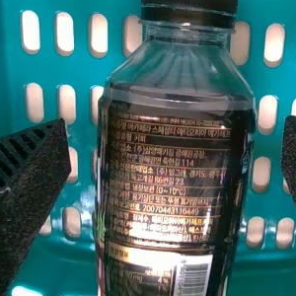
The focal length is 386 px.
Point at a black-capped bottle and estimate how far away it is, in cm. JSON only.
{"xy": [173, 215], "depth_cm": 15.0}
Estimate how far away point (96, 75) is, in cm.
20.7
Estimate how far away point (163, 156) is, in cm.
14.4
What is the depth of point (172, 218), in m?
0.150
